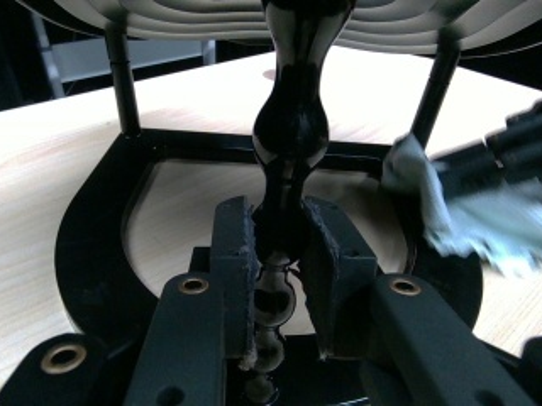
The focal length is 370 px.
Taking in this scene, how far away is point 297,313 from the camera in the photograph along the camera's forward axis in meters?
0.204

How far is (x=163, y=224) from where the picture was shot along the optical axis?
0.253 m

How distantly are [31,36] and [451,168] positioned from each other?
1.595m

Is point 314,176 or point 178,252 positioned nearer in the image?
point 178,252

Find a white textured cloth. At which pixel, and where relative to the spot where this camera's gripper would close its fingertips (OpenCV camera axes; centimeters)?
(478,224), offset (13.3, 0.6, 13.3)

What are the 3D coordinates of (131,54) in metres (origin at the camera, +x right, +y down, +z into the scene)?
(-0.644, -0.684, 1.647)

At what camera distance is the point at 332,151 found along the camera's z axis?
1.075 ft

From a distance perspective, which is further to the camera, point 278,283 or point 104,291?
point 104,291

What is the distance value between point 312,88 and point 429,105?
0.682 feet

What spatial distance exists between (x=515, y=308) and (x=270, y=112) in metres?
0.215

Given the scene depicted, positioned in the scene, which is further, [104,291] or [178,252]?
[178,252]

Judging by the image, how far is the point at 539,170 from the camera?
0.747ft

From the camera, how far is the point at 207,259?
0.084 metres

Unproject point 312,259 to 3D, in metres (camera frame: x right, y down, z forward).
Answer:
(0.010, 0.014, 0.092)

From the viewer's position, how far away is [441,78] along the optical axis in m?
0.245

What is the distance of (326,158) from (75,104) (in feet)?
0.916

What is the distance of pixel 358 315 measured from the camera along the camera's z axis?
7.9 cm

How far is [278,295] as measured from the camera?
98 millimetres
